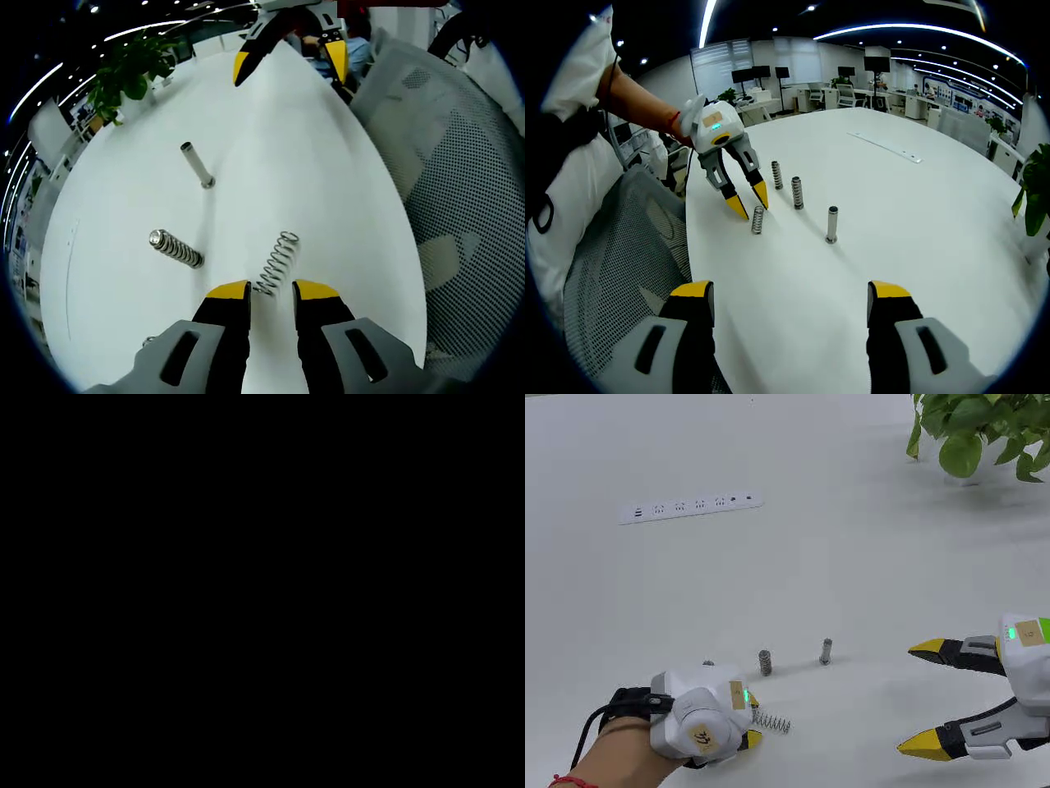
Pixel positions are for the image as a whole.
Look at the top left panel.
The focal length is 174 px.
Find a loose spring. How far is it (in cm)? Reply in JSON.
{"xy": [277, 260], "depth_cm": 13.5}
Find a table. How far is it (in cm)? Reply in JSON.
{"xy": [327, 165], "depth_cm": 18.0}
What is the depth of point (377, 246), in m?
0.127
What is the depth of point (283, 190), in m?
0.171
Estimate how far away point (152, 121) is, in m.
0.344
